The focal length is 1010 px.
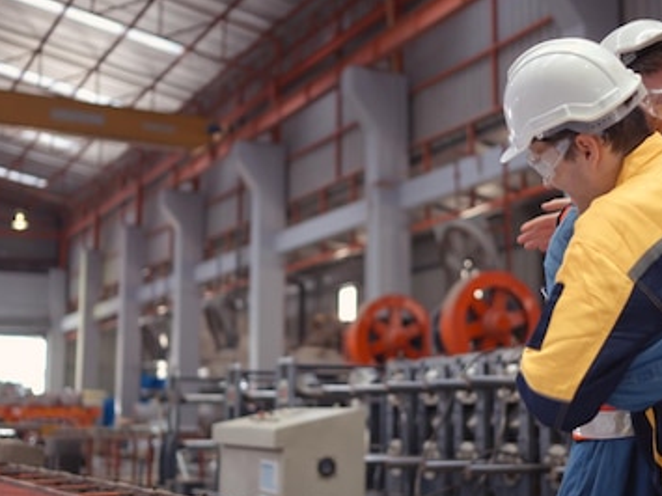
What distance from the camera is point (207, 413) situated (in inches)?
595

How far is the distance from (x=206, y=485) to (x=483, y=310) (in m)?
3.39

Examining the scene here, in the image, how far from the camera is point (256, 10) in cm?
1574

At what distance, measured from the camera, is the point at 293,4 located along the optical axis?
15456mm

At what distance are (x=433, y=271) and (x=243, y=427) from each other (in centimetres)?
1011

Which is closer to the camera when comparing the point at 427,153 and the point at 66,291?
the point at 427,153

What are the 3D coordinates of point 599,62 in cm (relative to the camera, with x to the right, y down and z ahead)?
(44, -31, 164)

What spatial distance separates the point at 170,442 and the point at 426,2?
6.40 m

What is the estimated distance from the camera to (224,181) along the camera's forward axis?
20311 millimetres

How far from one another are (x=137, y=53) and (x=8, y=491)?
15567 mm

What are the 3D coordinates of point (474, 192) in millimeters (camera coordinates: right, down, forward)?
(1806, -694, 12619)

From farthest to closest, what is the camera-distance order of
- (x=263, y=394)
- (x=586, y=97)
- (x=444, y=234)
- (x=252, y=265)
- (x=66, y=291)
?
(x=66, y=291) → (x=252, y=265) → (x=444, y=234) → (x=263, y=394) → (x=586, y=97)

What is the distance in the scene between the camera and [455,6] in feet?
40.7

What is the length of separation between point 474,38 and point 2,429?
739cm

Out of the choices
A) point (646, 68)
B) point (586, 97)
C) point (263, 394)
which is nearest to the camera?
point (586, 97)

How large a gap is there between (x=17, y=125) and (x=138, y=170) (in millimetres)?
9349

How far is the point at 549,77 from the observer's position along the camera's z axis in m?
1.65

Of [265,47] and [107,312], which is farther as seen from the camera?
[107,312]

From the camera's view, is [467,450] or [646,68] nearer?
[646,68]

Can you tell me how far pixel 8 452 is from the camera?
7044 millimetres

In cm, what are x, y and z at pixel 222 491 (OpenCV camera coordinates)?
(-79, 178, 745)

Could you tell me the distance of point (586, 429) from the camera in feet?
6.67

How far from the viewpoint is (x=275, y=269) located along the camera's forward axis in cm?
1657
